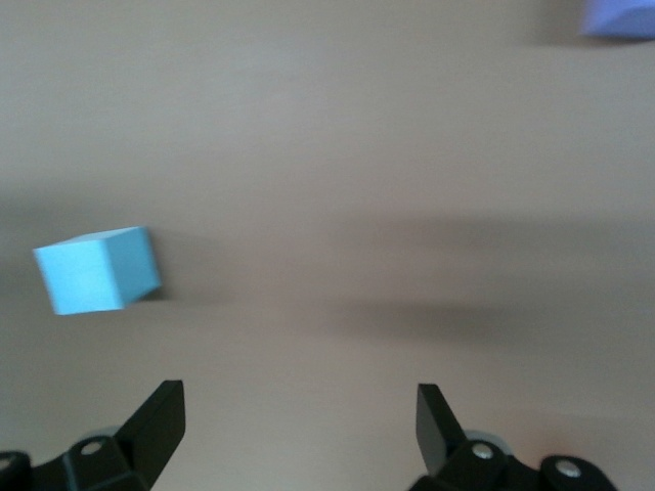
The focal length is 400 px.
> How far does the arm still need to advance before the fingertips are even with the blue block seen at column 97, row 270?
16.7 centimeters.
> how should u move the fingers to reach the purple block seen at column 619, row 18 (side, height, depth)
20.3 centimeters right; 19.8 centimeters up; 11.8 centimeters forward.
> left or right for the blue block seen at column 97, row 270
Left.
